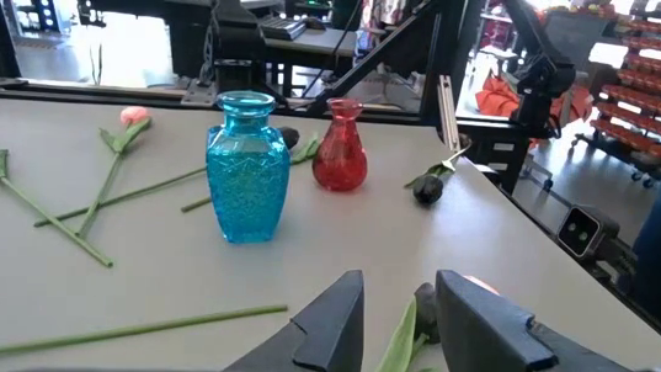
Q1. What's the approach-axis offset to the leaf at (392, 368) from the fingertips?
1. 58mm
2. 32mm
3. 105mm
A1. 3. 105mm

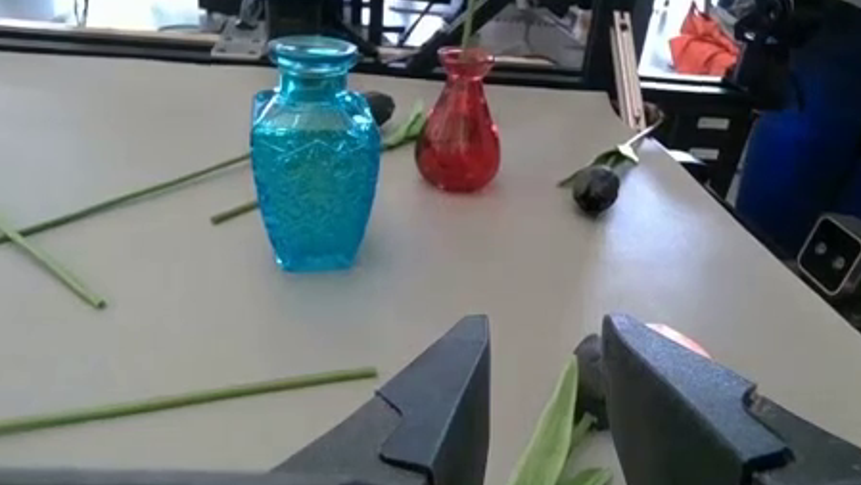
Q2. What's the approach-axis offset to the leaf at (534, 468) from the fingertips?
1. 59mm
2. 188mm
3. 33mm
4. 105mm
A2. 4. 105mm

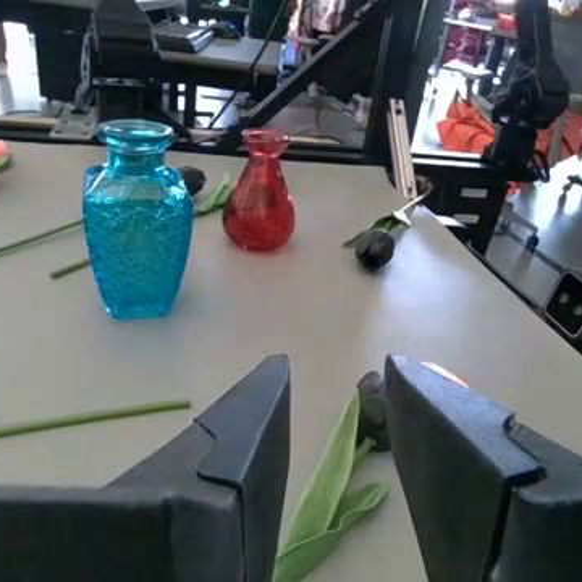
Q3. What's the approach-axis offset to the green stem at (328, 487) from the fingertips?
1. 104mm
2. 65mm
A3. 1. 104mm

